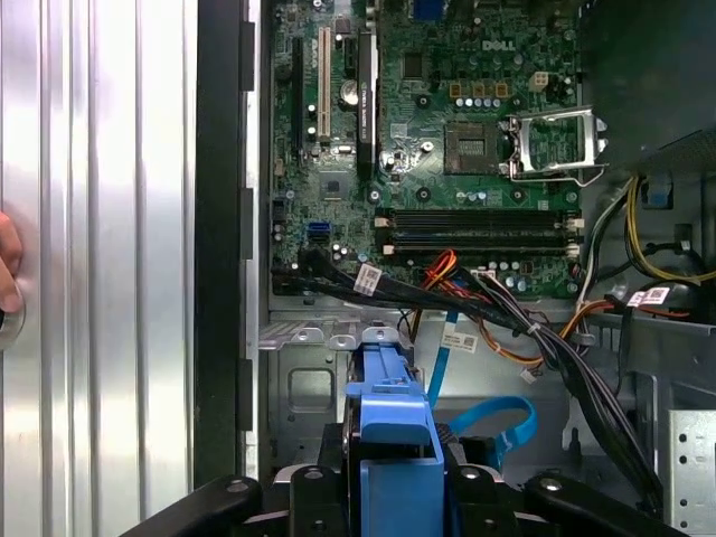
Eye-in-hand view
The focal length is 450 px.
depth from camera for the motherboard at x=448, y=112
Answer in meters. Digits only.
0.354
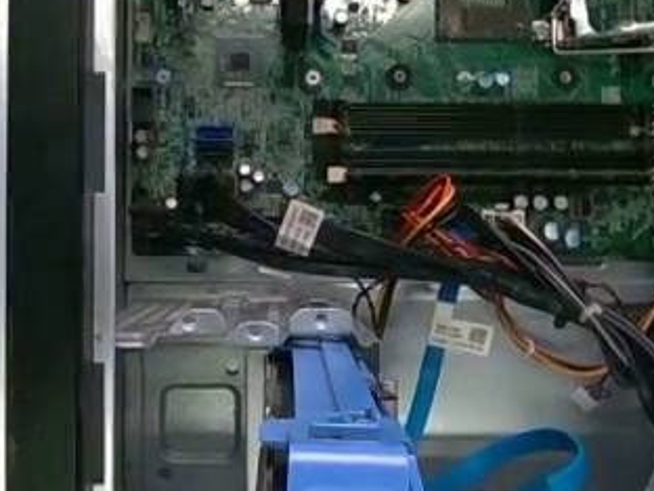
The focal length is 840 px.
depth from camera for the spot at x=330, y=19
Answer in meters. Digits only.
0.370
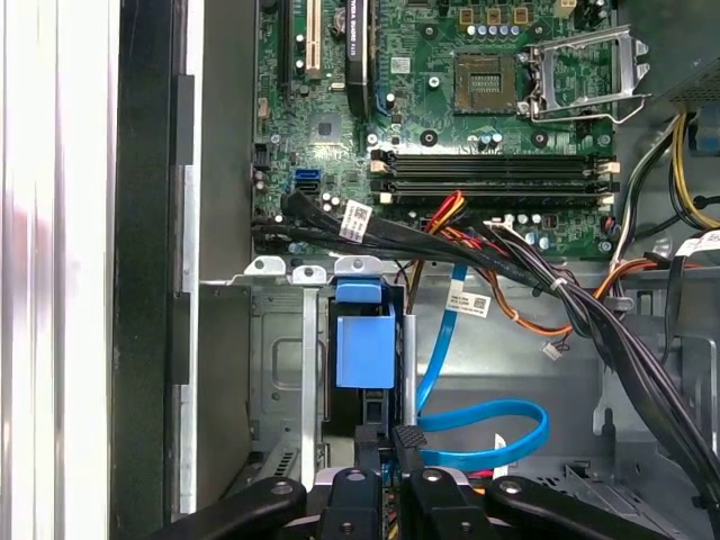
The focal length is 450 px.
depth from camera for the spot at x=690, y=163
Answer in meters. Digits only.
0.308
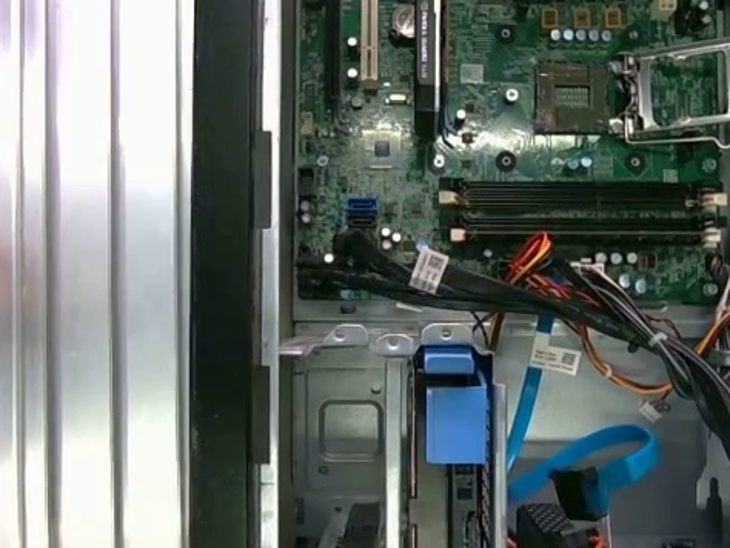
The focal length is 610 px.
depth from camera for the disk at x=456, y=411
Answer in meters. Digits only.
0.206
